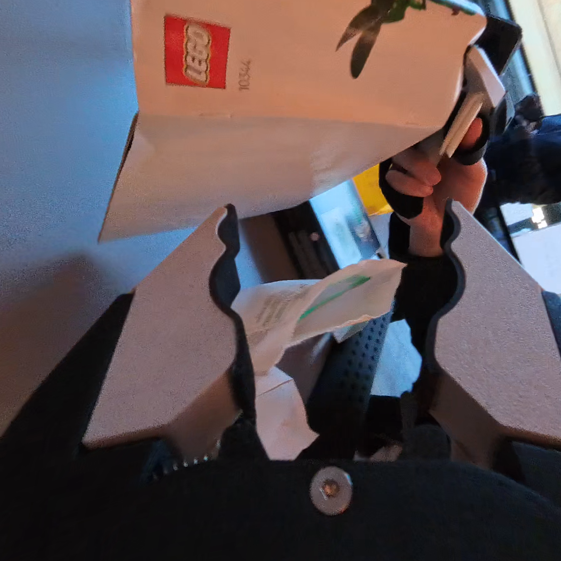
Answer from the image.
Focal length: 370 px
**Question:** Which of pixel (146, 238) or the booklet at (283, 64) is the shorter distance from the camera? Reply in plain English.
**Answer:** The nearer one is the booklet at (283, 64).

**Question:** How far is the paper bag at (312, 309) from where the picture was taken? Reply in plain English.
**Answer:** The paper bag at (312, 309) sits about 33.1 centimeters away.

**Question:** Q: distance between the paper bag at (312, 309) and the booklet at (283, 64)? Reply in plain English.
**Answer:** They're about 21.9 centimeters apart.

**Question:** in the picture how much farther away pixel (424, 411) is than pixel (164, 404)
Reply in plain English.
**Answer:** Something like 39.6 centimeters.

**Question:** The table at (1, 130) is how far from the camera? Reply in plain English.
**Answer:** Estimated at 27.4 centimeters.

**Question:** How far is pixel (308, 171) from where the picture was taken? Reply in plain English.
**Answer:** Maybe 22.2 centimeters.

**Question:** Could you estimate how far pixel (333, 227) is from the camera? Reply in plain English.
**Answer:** Around 48.8 centimeters.

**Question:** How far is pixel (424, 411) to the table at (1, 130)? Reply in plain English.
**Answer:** Roughly 50.1 centimeters in a straight line.

